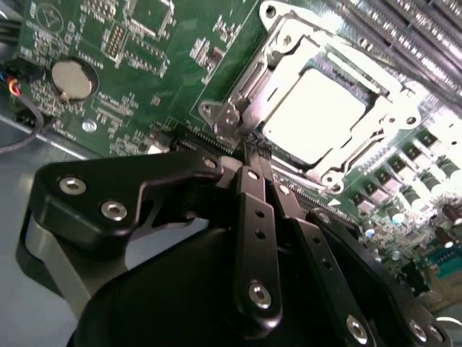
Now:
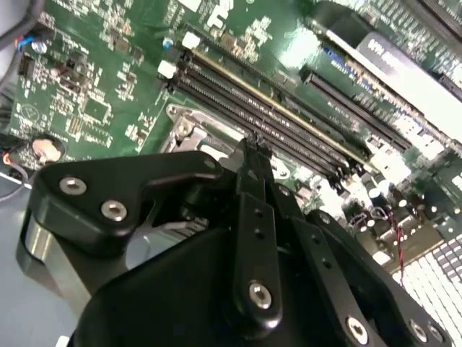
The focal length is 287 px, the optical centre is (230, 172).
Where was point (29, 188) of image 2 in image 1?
[43, 141]
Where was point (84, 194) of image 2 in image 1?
on the gripper
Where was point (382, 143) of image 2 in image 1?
out of view
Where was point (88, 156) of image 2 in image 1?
[130, 93]
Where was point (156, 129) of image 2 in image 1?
[237, 47]
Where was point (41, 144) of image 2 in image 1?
[65, 70]
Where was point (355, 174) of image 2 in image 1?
out of view
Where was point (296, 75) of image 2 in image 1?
out of view
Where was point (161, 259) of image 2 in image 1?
on the gripper
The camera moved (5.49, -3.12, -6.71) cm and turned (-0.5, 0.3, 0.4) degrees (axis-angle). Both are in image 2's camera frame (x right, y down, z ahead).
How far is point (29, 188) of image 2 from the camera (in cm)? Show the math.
Same point in image 1: (43, 141)
Lens distortion: small
Corrected for the turn = (43, 141) rotated by (0.5, -0.3, -0.4) degrees = (40, 140)
Disparity in y = 140 - 188 = -48 px
Pixels from centre = 140 - 172 = -32 px
Depth = (focal length * move down - pixels from centre * move ahead) / disparity = (287 * (-3.12) - (-32) * (-6.71)) / (-48) = (-895.44 - 214.72) / (-48) = -1110.16 / (-48) = 23.1 cm
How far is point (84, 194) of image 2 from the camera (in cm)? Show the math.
Same point in image 1: it moves with the camera, so can't triangulate
Estimated depth ≈ 7.2 cm
